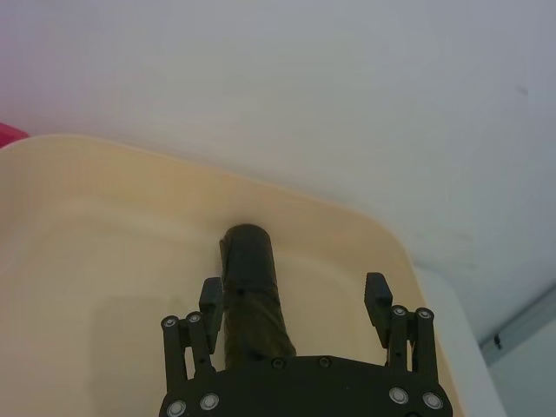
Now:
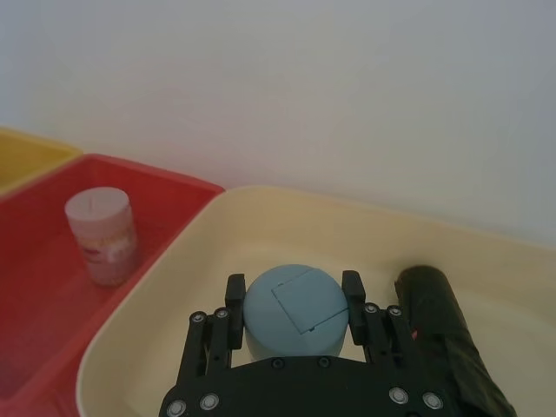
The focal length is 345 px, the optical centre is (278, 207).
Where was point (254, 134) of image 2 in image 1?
[71, 76]
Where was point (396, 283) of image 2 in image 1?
[221, 242]
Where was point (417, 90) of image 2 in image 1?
[245, 48]
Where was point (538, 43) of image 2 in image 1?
[348, 18]
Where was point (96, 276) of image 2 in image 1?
out of view
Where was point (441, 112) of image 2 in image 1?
[268, 74]
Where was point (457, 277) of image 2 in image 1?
[280, 235]
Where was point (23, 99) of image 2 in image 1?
out of view
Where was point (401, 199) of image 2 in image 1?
[235, 159]
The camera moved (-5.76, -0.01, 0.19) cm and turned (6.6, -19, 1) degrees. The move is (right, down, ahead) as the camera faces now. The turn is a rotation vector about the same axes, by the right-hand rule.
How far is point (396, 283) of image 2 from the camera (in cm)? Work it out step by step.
Same point in image 1: (221, 242)
Lens distortion: small
Corrected for the turn = (221, 242) rotated by (-6.6, 19, -1) degrees = (338, 283)
Disparity in x = 338 - 396 = -58 px
Pixels from centre = 338 - 278 = 60 px
Depth = (focal length * move right - pixels from centre * move ahead) / disparity = (345 * (-5.76) - 60 * 0.19) / (-58) = (-1987.2 - 11.4) / (-58) = -1998.6 / (-58) = 34.5 cm
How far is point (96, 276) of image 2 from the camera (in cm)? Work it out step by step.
Same point in image 1: out of view, so can't triangulate
Depth: about 31.2 cm
